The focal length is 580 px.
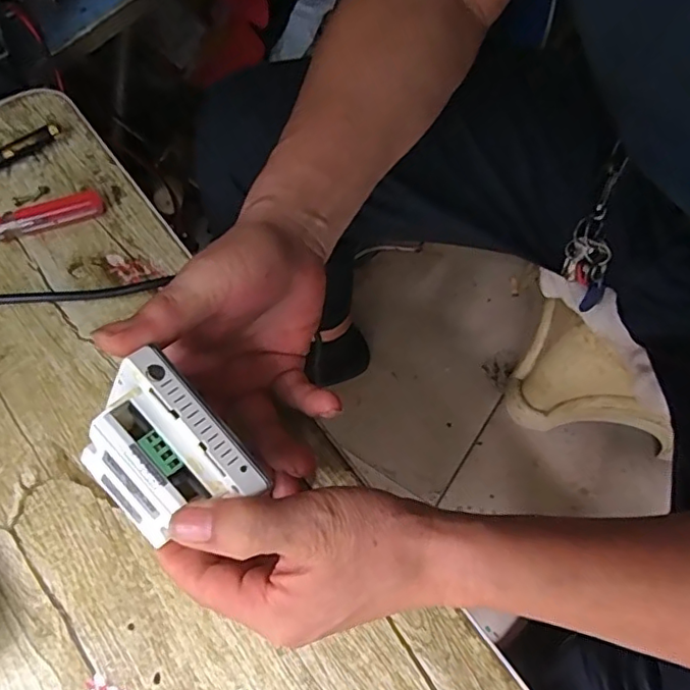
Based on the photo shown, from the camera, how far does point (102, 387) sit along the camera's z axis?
0.38 metres

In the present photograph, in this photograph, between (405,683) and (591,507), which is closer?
(405,683)

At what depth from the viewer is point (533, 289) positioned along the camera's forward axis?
34.86 inches

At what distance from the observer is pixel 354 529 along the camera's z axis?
25.0 centimetres

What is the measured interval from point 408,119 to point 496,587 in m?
0.30

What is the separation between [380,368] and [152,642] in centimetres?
61.2

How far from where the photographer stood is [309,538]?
0.795ft

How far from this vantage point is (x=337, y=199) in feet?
1.17

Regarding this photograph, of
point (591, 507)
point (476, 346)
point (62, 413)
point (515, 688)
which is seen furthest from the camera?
point (476, 346)

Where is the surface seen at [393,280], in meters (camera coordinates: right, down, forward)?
(0.078, -0.102, 0.937)

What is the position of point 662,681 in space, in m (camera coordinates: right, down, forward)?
(0.172, 0.182, 0.308)

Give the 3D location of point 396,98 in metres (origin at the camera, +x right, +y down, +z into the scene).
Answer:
(0.034, -0.160, 0.387)

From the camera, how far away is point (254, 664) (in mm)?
321

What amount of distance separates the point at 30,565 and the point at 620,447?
77.8 centimetres

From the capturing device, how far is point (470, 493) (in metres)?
0.82

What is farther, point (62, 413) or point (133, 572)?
point (62, 413)

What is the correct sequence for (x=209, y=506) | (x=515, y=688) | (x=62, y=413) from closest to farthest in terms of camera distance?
1. (x=209, y=506)
2. (x=515, y=688)
3. (x=62, y=413)

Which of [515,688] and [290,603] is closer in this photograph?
[290,603]

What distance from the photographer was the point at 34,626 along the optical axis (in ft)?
1.08

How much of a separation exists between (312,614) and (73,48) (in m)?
0.54

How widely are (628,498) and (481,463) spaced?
20.9 cm

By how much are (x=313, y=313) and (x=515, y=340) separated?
26.16 inches

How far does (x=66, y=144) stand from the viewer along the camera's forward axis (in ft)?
1.54
